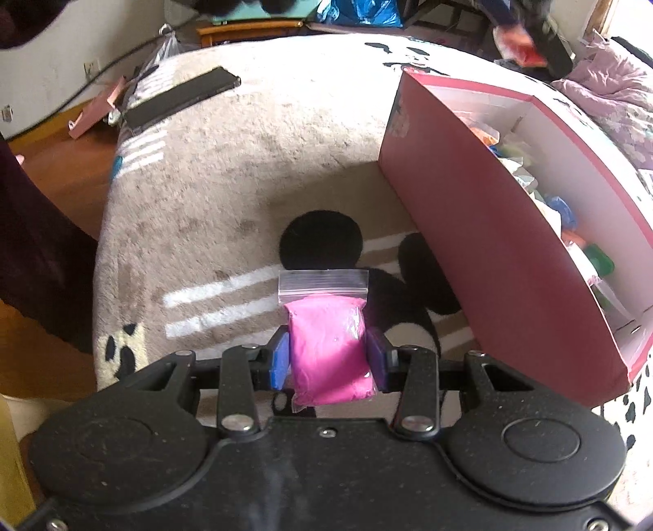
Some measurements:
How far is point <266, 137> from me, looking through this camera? about 29.3 cm
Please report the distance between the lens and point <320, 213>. about 24.8 cm
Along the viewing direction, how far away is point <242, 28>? about 83.0 cm
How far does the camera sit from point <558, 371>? about 13.0 cm
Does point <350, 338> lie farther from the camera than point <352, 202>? no
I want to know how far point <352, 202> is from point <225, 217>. about 10.8 cm
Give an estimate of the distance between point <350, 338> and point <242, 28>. about 117.9 cm
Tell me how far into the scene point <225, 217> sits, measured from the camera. about 23.7 cm
